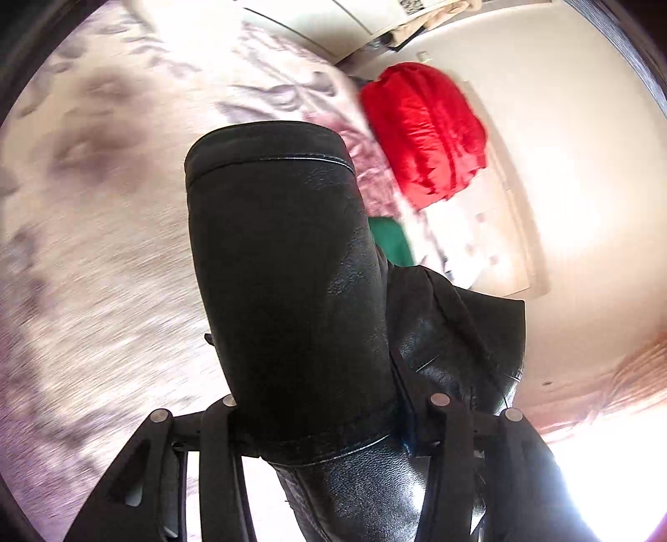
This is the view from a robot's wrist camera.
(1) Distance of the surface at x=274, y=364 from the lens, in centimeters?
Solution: roughly 7.3 cm
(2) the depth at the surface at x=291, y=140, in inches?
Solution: roughly 3.1 in
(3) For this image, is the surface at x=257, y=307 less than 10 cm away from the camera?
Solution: yes
